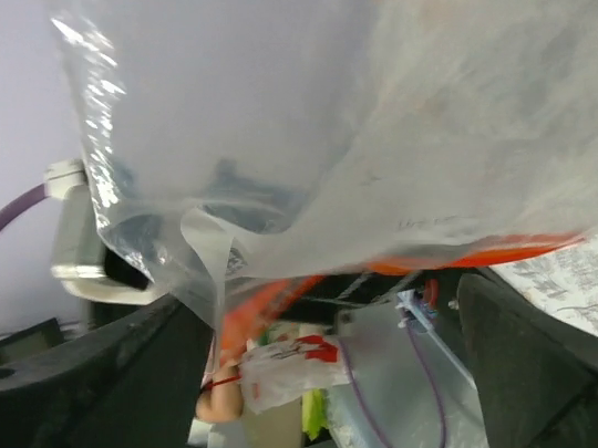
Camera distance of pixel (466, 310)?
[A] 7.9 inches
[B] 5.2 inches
[B]
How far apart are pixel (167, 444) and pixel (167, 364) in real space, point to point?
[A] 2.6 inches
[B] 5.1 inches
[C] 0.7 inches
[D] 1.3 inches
[C]
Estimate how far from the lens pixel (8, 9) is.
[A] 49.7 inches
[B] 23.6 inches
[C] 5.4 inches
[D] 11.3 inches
[B]
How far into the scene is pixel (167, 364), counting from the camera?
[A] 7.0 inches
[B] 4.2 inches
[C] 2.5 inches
[B]
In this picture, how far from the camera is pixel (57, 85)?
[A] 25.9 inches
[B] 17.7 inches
[A]
